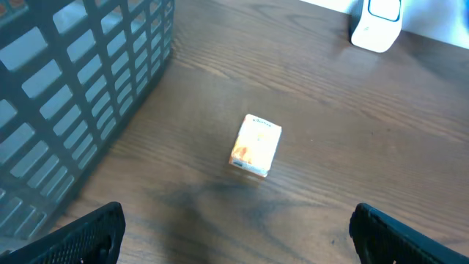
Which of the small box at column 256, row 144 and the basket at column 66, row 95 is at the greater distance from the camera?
small box
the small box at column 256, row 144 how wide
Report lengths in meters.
0.053
